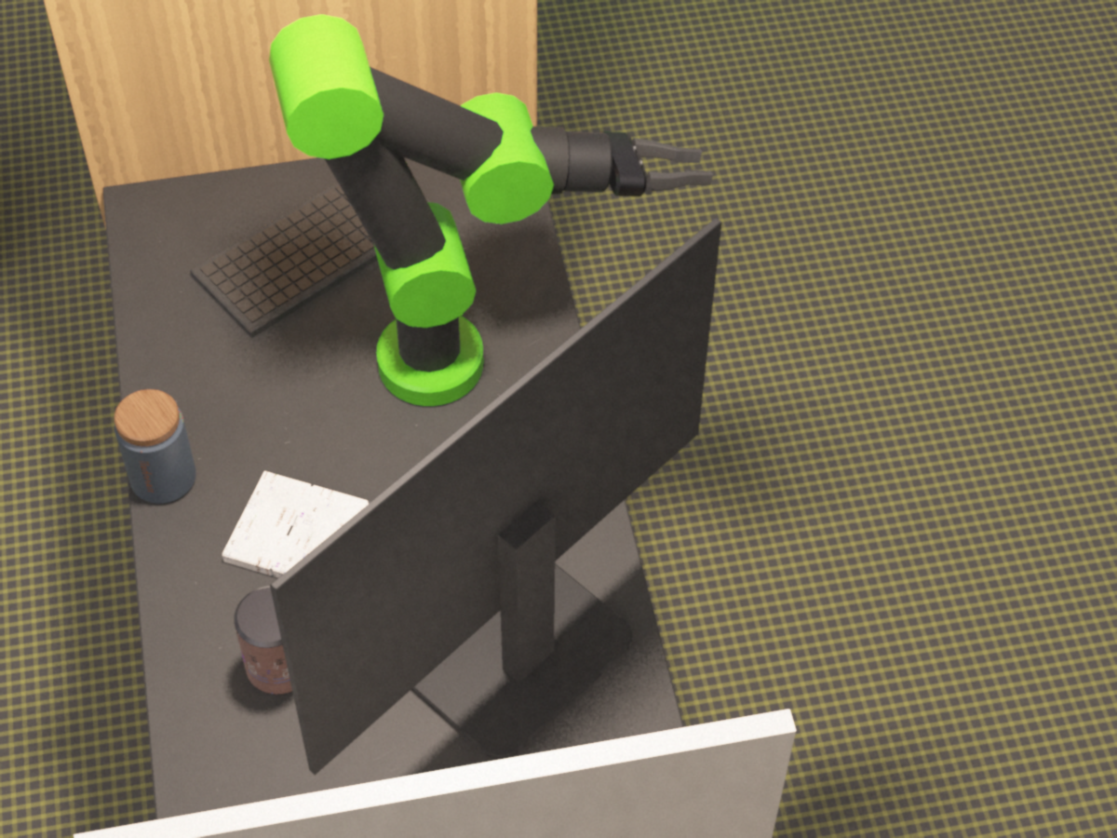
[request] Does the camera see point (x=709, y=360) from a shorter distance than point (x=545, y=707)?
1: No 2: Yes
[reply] 1
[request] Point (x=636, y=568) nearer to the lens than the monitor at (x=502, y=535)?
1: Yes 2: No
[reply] 2
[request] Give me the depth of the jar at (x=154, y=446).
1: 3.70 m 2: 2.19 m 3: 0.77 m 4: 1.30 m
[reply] 2
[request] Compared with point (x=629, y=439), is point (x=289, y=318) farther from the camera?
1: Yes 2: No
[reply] 1
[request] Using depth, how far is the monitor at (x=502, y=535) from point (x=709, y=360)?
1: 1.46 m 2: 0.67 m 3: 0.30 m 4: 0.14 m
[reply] 1
